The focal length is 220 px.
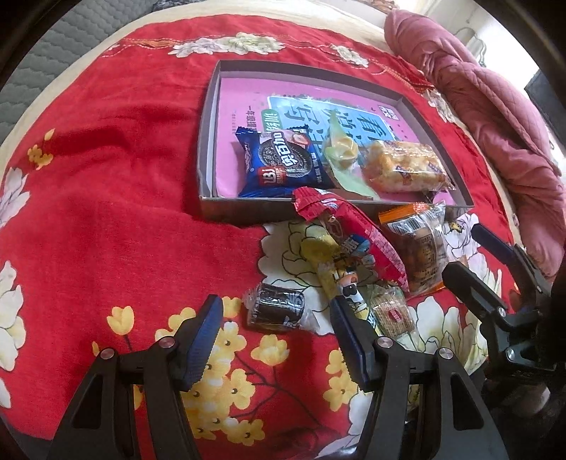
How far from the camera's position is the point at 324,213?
0.353ft

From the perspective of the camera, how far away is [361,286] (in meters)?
0.139

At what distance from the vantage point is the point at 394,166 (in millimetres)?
169

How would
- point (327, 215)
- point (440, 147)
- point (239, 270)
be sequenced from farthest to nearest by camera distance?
1. point (440, 147)
2. point (239, 270)
3. point (327, 215)

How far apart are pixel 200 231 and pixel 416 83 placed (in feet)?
1.973

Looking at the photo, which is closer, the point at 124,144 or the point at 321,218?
the point at 321,218

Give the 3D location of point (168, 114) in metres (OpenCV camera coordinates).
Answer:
(-0.108, -0.127, 0.169)

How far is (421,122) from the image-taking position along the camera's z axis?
24.8cm

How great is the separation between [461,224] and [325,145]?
20.7 centimetres

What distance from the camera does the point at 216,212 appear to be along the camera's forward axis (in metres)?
0.133

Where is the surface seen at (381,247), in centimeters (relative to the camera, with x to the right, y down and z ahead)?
(6.4, 0.3, 12.6)

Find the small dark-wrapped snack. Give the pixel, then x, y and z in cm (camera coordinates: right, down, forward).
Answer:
(278, 310), at (0.0, 3.8, 11.9)

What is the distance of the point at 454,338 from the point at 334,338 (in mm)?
140

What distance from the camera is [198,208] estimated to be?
0.147 meters

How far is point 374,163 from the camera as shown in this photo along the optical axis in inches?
7.21

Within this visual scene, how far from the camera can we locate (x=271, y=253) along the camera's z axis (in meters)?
0.146

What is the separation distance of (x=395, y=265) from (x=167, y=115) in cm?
23.9
